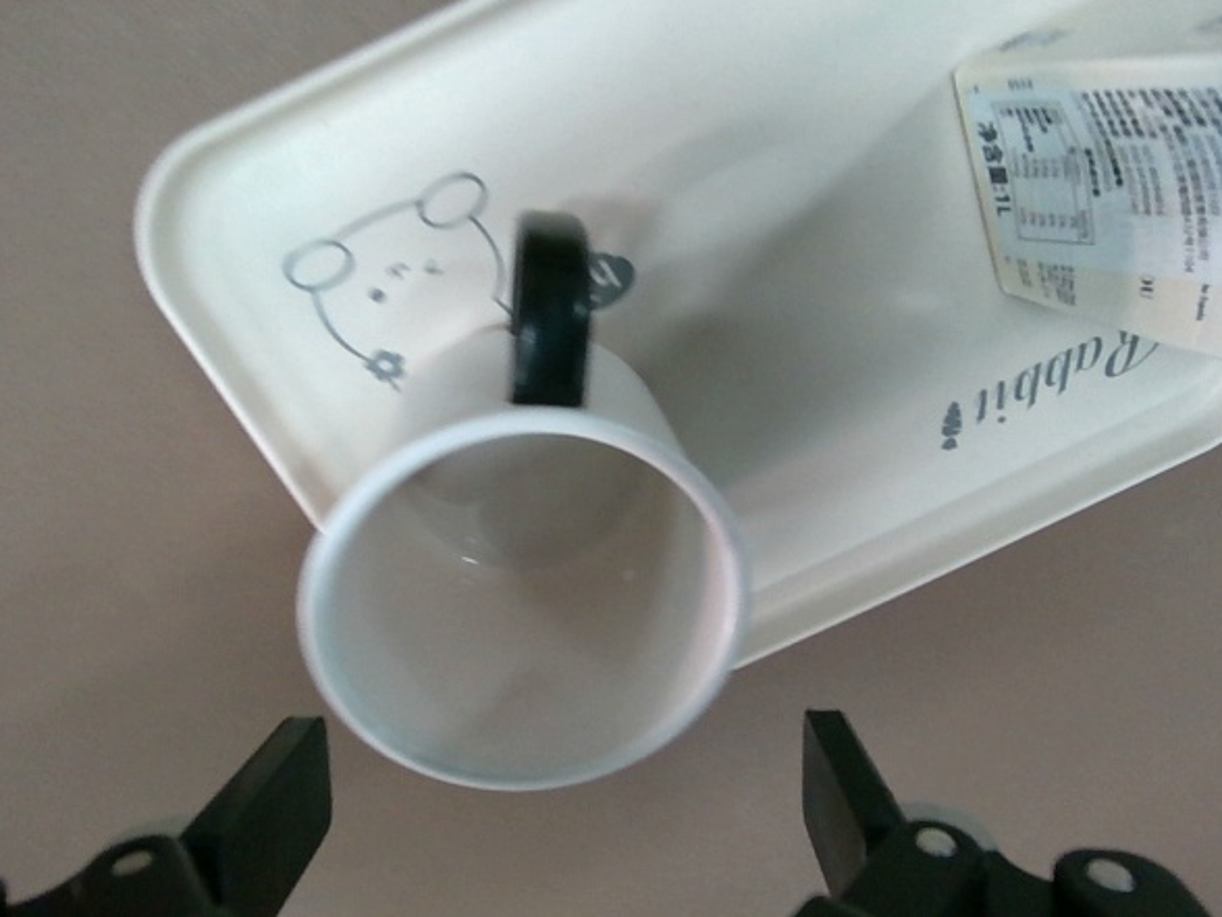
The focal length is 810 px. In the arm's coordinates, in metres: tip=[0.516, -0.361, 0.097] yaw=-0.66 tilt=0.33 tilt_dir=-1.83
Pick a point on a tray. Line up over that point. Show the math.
Tray: at (724, 90)
Where the gripper would land: (545, 504)
Offset right in the picture ≈ 0.055 m
Offset up in the picture ≈ 0.120 m
Picture right, in the arm's axes = (cos(yaw), sin(yaw)) = (cos(-0.66), sin(-0.66)) = (0.790, -0.613)
Picture up, in the arm's axes = (-sin(yaw), cos(yaw)) = (0.613, 0.790)
Move = offset right * picture right + offset up * picture up = 0.055 * (0.790, -0.613) + 0.120 * (0.613, 0.790) = (0.117, 0.061) m
Target = tip + move = (0.516, -0.361) + (0.117, 0.061) = (0.633, -0.300) m
Distance to move = sqrt(0.117^2 + 0.061^2) = 0.132 m
Lined up already (within 0.02 m)? 0.132 >= 0.02, so no
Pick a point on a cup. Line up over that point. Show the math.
Cup: at (524, 595)
Where the gripper would land: (545, 504)
Offset right in the picture ≈ -0.009 m
Offset up in the picture ≈ -0.023 m
Picture right, in the arm's axes = (cos(yaw), sin(yaw)) = (cos(-0.66), sin(-0.66)) = (0.790, -0.613)
Picture up, in the arm's axes = (-sin(yaw), cos(yaw)) = (0.613, 0.790)
Move = offset right * picture right + offset up * picture up = -0.009 * (0.790, -0.613) + (-0.023) * (0.613, 0.790) = (-0.021, -0.013) m
Target = tip + move = (0.516, -0.361) + (-0.021, -0.013) = (0.495, -0.374) m
Distance to move = sqrt((-0.021)^2 + (-0.013)^2) = 0.025 m
Lined up already (within 0.02 m)? 0.025 >= 0.02, so no
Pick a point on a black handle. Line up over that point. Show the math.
Black handle: at (553, 281)
Where the gripper would land: (545, 504)
Offset right in the picture ≈ 0.003 m
Offset up in the picture ≈ 0.084 m
Picture right, in the arm's axes = (cos(yaw), sin(yaw)) = (cos(-0.66), sin(-0.66)) = (0.790, -0.613)
Picture up, in the arm's axes = (-sin(yaw), cos(yaw)) = (0.613, 0.790)
Move = offset right * picture right + offset up * picture up = 0.003 * (0.790, -0.613) + 0.084 * (0.613, 0.790) = (0.054, 0.065) m
Target = tip + move = (0.516, -0.361) + (0.054, 0.065) = (0.570, -0.296) m
Distance to move = sqrt(0.054^2 + 0.065^2) = 0.085 m
Lined up already (within 0.02 m)? 0.085 >= 0.02, so no
